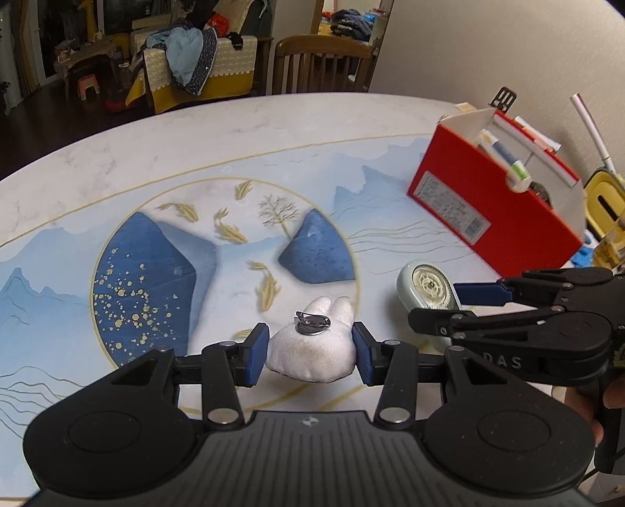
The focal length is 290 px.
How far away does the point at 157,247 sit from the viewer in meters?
0.247

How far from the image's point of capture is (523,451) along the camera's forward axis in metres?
0.038

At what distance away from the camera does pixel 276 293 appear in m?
0.240

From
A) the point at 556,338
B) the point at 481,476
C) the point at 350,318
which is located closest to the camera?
the point at 481,476

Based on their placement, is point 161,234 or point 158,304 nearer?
point 158,304

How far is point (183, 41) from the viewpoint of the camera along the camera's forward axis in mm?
1137

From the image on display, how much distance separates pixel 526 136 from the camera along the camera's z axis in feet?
1.247

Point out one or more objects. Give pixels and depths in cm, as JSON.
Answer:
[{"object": "open red box", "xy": [488, 211], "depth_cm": 27.4}, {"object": "painted round table", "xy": [195, 156], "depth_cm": 33.5}, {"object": "white plush rabbit pin", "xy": [313, 355], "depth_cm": 12.9}, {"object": "tape", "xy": [424, 287], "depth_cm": 21.3}]

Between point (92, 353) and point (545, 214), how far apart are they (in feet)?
1.404

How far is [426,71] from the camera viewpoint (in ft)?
2.743

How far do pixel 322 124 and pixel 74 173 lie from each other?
0.382 meters

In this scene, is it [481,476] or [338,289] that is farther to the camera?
[338,289]

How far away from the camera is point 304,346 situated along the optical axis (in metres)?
0.132

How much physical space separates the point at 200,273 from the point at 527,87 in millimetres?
944

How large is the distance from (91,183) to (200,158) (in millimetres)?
149

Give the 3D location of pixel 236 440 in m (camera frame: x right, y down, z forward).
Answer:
(-0.015, 0.038, 0.051)

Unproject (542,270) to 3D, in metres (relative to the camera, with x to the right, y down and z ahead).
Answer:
(0.179, 0.008, 0.173)

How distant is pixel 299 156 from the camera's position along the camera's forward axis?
36.3cm
